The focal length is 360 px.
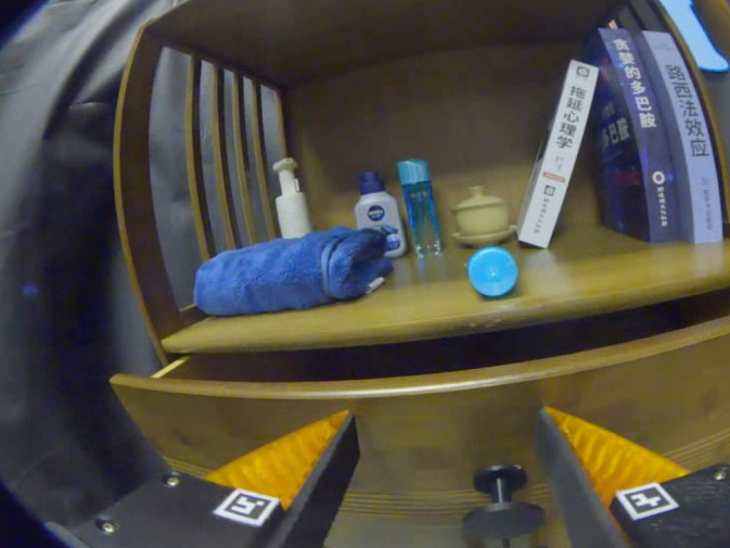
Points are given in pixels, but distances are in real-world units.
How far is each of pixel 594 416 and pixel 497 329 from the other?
0.080 metres

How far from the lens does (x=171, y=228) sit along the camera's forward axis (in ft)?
2.184

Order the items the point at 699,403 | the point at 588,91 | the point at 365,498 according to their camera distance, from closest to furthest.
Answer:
the point at 699,403
the point at 365,498
the point at 588,91

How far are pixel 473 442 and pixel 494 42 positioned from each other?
0.607m

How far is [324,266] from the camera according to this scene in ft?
0.926

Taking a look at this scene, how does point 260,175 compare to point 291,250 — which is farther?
point 260,175

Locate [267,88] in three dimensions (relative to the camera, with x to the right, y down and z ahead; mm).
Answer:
(-186, -354, 513)

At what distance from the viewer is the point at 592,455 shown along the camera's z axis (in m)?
0.085

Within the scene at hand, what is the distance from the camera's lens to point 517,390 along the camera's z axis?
128mm

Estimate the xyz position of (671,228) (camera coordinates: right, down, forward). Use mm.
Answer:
(283, -54, 240)

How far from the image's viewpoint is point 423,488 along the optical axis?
14.7cm

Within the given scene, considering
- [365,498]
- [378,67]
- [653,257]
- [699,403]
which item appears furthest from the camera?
[378,67]

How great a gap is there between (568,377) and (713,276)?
5.50 inches

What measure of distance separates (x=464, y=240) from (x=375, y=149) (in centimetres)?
23.2

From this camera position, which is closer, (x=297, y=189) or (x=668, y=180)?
(x=668, y=180)

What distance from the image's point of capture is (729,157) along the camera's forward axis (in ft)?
1.279

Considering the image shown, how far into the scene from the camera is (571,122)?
0.976 ft

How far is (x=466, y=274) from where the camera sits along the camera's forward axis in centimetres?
30.1

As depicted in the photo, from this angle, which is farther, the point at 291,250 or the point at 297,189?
the point at 297,189

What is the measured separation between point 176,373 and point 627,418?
307 mm

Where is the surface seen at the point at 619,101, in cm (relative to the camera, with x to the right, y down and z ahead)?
(23.9, -20.6, 24.6)

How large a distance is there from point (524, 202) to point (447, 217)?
0.120 m

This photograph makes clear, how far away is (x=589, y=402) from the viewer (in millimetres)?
120
